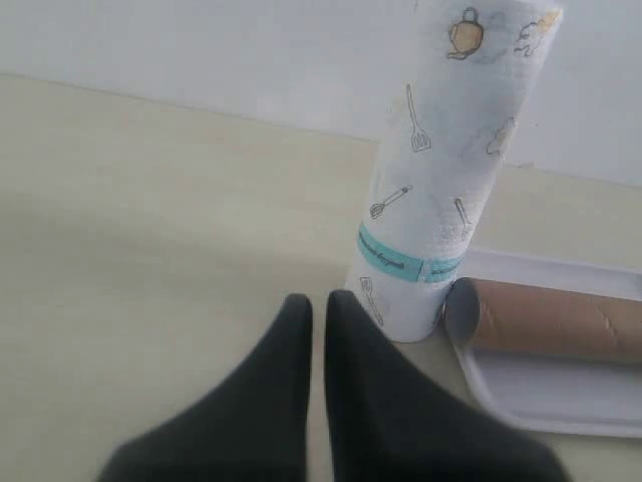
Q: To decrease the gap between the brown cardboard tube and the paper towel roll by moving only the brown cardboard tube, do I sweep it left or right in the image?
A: left
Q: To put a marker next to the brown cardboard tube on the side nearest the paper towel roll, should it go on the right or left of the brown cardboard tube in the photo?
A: left
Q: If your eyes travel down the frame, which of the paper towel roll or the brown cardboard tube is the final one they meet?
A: the brown cardboard tube
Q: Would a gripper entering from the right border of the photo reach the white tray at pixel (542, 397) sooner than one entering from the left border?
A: yes
